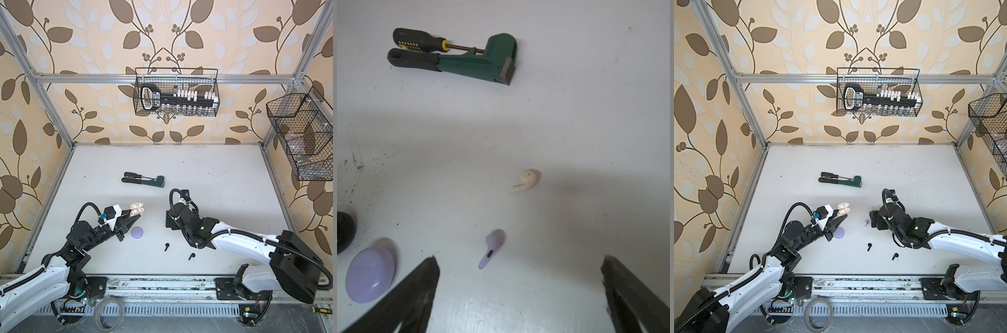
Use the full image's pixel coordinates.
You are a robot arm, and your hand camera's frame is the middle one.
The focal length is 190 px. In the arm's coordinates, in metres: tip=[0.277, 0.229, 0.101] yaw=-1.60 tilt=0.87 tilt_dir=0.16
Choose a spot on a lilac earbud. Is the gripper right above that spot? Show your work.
Lilac earbud: pixel (490, 250)
Spot straight below the gripper: (539, 257)
Offset right in the image ≈ -0.047 m
Offset up in the image ≈ 0.006 m
Image right, in the arm's axes = (cos(yaw), sin(yaw)) = (cos(-1.60), sin(-1.60)) = (-0.029, -1.000)
Image up, in the arm's axes = (-sin(yaw), cos(yaw)) = (1.000, -0.029)
Move = offset right × image right + offset up × image up = -0.047 × (-0.029, -1.000) + 0.006 × (1.000, -0.029) = (0.007, 0.047) m
New position = tip + move = (0.277, 0.229) + (0.007, 0.047) = (0.284, 0.276) m
Length of the move = √(0.007² + 0.047²) = 0.048 m
Lined up (within 0.02 m)? 0.048 ≥ 0.02, so no
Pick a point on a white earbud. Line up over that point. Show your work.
White earbud: pixel (527, 180)
Spot straight below the gripper: (539, 257)
Offset right in the image ≈ -0.010 m
Offset up in the image ≈ 0.072 m
Image right, in the arm's axes = (cos(yaw), sin(yaw)) = (cos(-1.60), sin(-1.60)) = (-0.029, -1.000)
Image up, in the arm's axes = (-sin(yaw), cos(yaw)) = (1.000, -0.029)
Move = offset right × image right + offset up × image up = -0.010 × (-0.029, -1.000) + 0.072 × (1.000, -0.029) = (0.072, 0.008) m
New position = tip + move = (0.277, 0.229) + (0.072, 0.008) = (0.349, 0.237) m
Length of the move = √(0.072² + 0.008²) = 0.072 m
Lined up to begin with (within 0.02 m)? 0.072 ≥ 0.02, so no
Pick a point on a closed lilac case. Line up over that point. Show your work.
Closed lilac case: pixel (369, 274)
Spot straight below the gripper: (539, 257)
Offset right in the image ≈ -0.171 m
Offset up in the image ≈ -0.016 m
Image right, in the arm's axes = (cos(yaw), sin(yaw)) = (cos(-1.60), sin(-1.60)) = (-0.029, -1.000)
Image up, in the arm's axes = (-sin(yaw), cos(yaw)) = (1.000, -0.029)
Move = offset right × image right + offset up × image up = -0.171 × (-0.029, -1.000) + (-0.016) × (1.000, -0.029) = (-0.011, 0.171) m
New position = tip + move = (0.277, 0.229) + (-0.011, 0.171) = (0.266, 0.400) m
Length of the move = √((-0.011)² + 0.171²) = 0.171 m
Lined up to begin with (within 0.02 m)? 0.171 ≥ 0.02, so no
